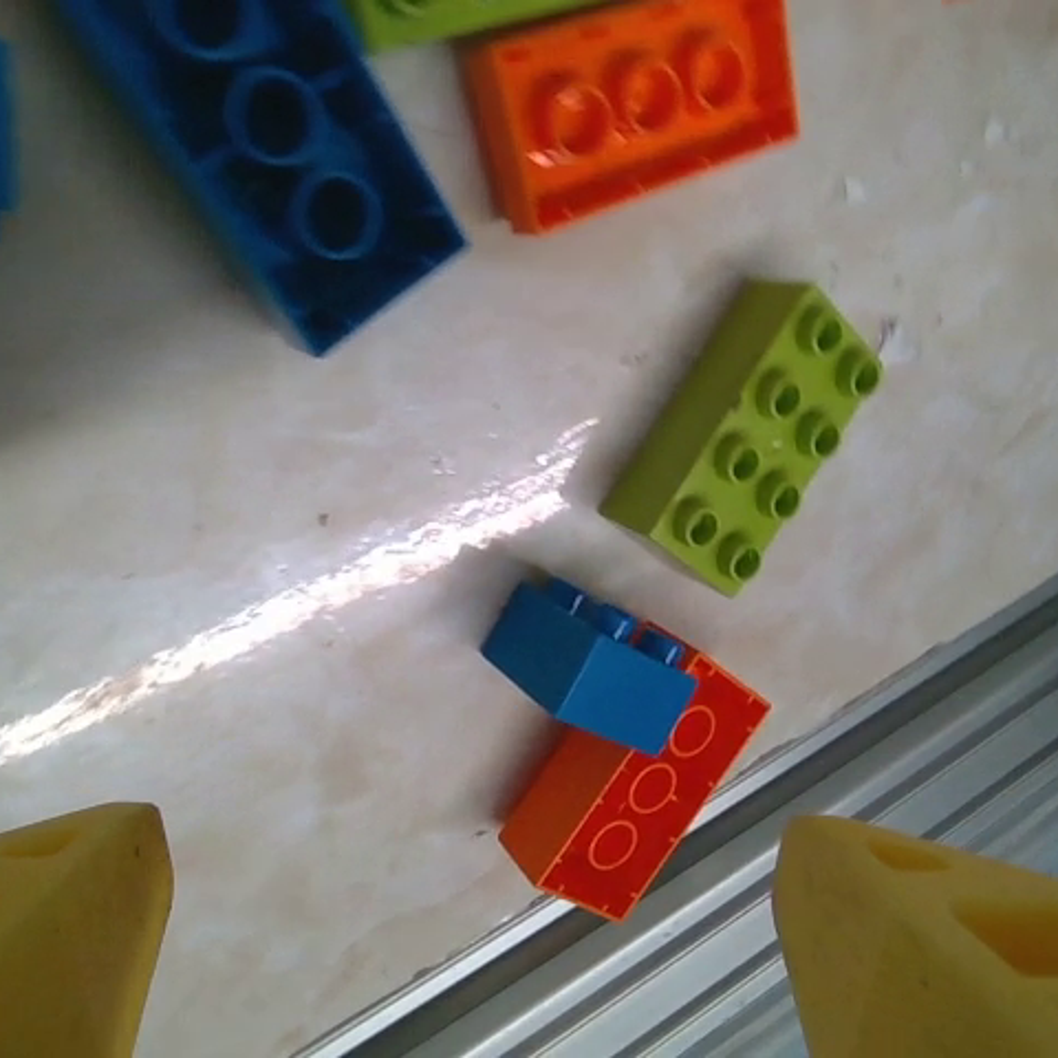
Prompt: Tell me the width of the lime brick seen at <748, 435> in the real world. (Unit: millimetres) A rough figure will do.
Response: 36

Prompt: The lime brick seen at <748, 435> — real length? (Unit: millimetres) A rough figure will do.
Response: 62

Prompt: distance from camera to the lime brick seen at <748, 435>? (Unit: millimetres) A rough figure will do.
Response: 184

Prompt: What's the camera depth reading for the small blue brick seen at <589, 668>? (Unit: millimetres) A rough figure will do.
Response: 168

